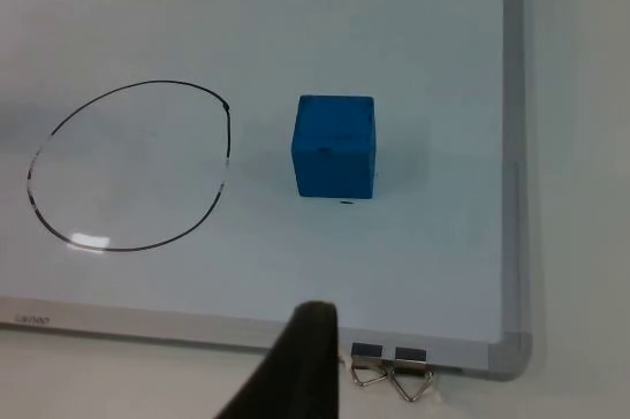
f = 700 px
Q1. Reading the photo right to left like a line of Arabic text, do you come to the circle after or before the photo's centre?
A1. After.

Q2. If the robot visits the blue cube @ 334,142 first and then the circle, which way does it travel between them, left or right?
A2. Left.

Q3. If the circle and the blue cube @ 334,142 were each laid flat in a case, which would need the longer case, the circle or the blue cube @ 334,142?
A3. The circle.

Q4. When carrying the blue cube @ 334,142 past obstacles, does the arm need less clearance than with the circle?
A4. Yes.

